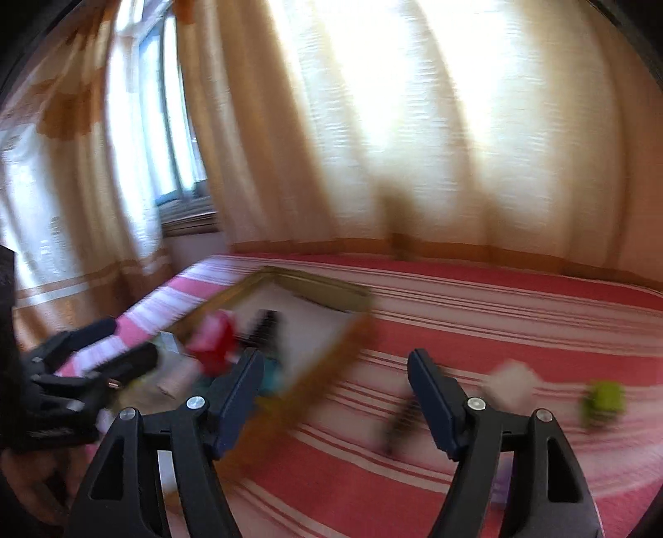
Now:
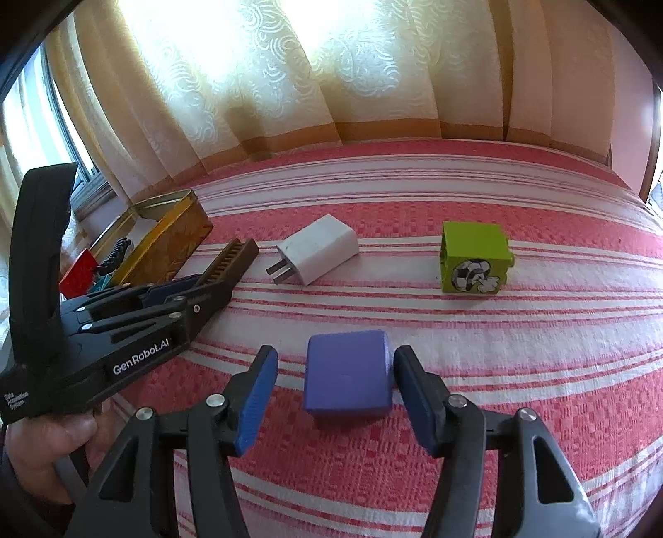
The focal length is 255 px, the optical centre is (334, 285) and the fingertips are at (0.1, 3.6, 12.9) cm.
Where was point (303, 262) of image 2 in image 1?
[512, 404]
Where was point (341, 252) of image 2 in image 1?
[527, 395]
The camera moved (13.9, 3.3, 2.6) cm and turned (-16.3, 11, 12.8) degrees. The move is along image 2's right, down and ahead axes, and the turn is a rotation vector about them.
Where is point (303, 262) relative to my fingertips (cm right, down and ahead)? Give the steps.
In image 1: (512, 404)
Lens distortion: too large to triangulate
Estimated depth: about 15.8 cm
Right of the camera = (x - centre x) * depth / focal length = (303 - 334) * 15.8 / 255 = -1.9 cm
Down from the camera = (y - centre y) * depth / focal length = (262 - 285) * 15.8 / 255 = -1.4 cm
Offset = (right, down, depth) - fingertips = (-1.9, -1.4, 15.8) - (0.1, 3.6, 12.9) = (-2.0, -5.0, 2.9) cm
Between the fingers? no
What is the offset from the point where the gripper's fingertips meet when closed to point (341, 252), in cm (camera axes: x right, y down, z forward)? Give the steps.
In image 1: (527, 395)
Lens distortion: too large to triangulate
Estimated depth: about 16.9 cm
Right of the camera = (x - centre x) * depth / focal length = (341 - 334) * 16.9 / 255 = 0.5 cm
Down from the camera = (y - centre y) * depth / focal length = (252 - 285) * 16.9 / 255 = -2.2 cm
Offset = (right, down, depth) - fingertips = (0.5, -2.2, 16.9) - (0.1, 3.6, 12.9) = (0.4, -5.8, 4.0) cm
Between the fingers? no
